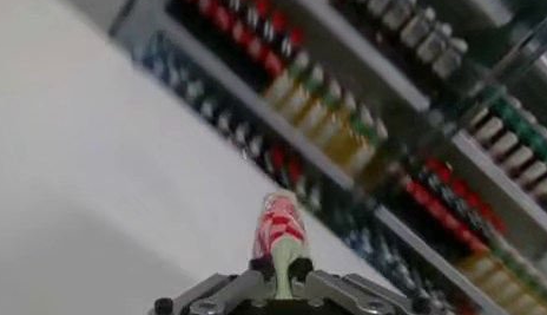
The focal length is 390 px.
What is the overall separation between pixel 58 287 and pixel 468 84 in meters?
1.227

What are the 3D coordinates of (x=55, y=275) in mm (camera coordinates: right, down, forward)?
(-148, 80, 254)

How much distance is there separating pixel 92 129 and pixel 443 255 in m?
1.391

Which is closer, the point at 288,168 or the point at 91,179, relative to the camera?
the point at 91,179

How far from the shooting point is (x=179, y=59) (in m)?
1.525

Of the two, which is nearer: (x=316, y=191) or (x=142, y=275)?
(x=142, y=275)

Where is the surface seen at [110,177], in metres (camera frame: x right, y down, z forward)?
(-0.155, 0.019, 0.362)

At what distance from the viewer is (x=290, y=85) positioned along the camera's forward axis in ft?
4.267

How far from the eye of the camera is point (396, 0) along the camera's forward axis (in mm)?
1233

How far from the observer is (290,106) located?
1318 mm

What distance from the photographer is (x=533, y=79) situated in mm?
1447

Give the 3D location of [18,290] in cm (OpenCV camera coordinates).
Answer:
(-15.8, 8.2, 23.0)

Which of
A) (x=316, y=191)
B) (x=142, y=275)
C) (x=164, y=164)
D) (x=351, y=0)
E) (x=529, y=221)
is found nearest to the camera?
(x=142, y=275)

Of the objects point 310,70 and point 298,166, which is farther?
point 298,166

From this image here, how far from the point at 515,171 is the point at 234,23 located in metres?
1.083

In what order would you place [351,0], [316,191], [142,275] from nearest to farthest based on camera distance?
1. [142,275]
2. [351,0]
3. [316,191]

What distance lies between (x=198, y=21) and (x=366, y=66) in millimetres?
674

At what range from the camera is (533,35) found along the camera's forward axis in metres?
1.105

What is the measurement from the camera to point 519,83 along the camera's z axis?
1.549 metres

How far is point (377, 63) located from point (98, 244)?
1.122 metres

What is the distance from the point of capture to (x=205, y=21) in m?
1.260

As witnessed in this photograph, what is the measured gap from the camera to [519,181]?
54.20 inches

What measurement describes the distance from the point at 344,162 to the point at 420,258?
2.136 feet
